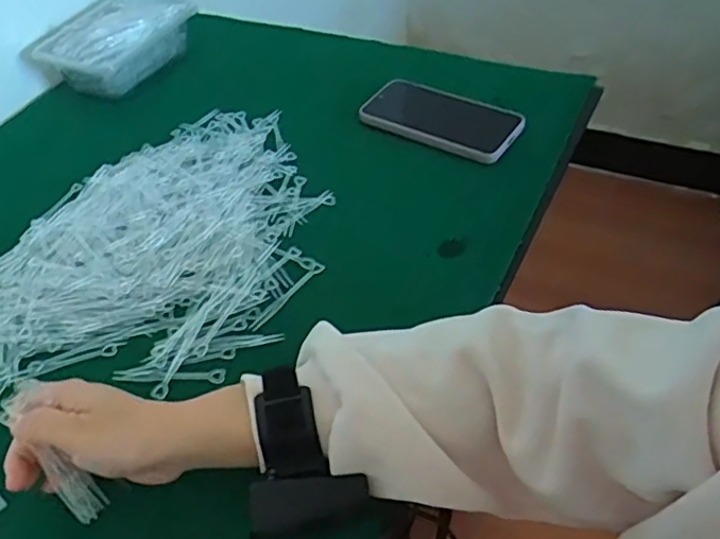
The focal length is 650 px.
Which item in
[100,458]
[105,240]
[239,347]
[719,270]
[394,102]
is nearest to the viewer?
[100,458]

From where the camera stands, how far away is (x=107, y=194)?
60.7 centimetres

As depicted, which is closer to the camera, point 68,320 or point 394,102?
point 68,320

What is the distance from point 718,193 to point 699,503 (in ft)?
4.809

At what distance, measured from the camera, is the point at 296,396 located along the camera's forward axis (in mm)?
393

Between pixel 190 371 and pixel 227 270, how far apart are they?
9.9 centimetres

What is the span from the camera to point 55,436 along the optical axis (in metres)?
0.378

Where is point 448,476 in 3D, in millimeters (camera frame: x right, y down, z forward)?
(53, 125, 396)

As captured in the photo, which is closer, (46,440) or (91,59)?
(46,440)

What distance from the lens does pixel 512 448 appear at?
0.387m

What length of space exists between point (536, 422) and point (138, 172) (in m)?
0.439

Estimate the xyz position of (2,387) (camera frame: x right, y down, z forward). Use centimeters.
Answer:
(-27.4, 9.1, 48.7)

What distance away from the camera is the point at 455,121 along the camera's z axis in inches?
27.19

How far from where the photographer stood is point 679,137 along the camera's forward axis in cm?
159.7

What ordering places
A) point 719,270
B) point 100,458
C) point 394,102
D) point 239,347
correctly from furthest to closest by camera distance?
point 719,270 → point 394,102 → point 239,347 → point 100,458

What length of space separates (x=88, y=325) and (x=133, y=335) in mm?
40

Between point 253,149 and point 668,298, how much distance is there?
4.342 feet

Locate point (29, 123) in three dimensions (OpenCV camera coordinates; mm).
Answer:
(-415, -183, 803)

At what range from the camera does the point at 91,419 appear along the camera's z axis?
379 mm

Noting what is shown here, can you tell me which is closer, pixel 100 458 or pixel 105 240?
pixel 100 458

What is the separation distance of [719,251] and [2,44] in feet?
5.064

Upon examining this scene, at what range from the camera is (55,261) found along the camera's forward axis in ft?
1.838

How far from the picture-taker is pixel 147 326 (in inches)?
20.53
